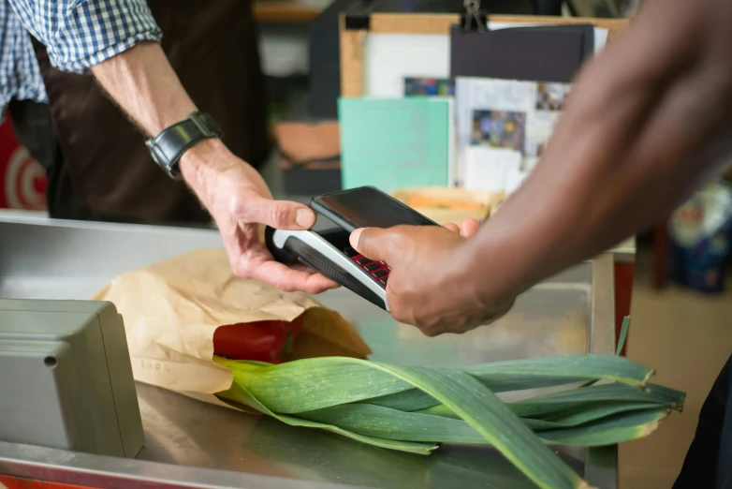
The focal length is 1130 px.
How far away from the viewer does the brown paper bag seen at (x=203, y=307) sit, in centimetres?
It's roughly 105.7 centimetres from the lens.
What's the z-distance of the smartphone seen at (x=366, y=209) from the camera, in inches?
40.8 inches from the camera.
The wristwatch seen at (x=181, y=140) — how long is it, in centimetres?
Roughly 7.6 centimetres at its longest.
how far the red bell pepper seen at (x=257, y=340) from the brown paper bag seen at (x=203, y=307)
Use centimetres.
About 6.0 centimetres, straight-line.
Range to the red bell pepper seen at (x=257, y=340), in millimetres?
Somewhere near 1053 millimetres.
